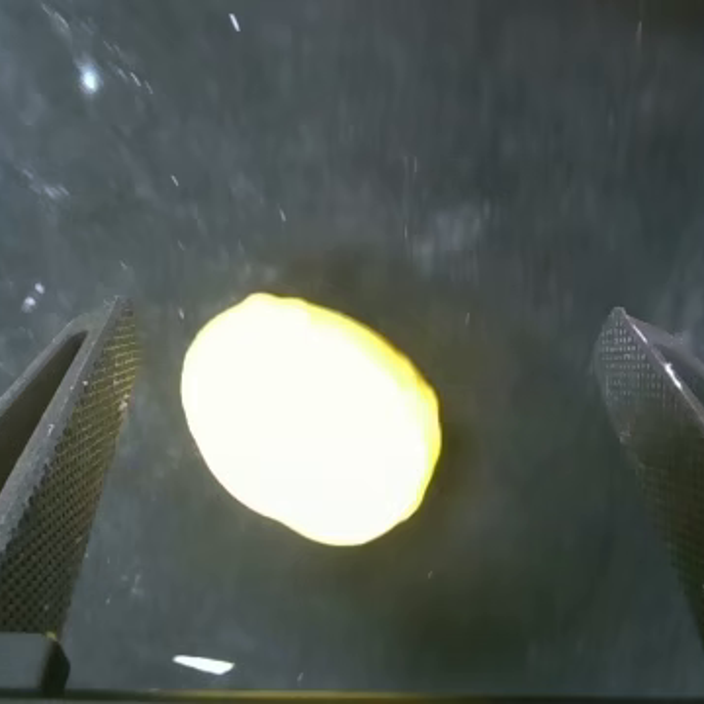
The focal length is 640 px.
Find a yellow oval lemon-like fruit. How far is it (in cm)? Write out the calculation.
Location: (311, 411)
Edges: (187, 357), (428, 478)
Size in pixels = sqrt((428 - 187)^2 + (478 - 357)^2) = 270 px
Actual size ≈ 7.6 cm
Depth = focal length * actual size / size in pixels = 640 * 7.6 / 270 = 18.0 cm
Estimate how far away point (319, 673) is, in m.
0.237
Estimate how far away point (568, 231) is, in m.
0.201
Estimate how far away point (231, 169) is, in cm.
20.4
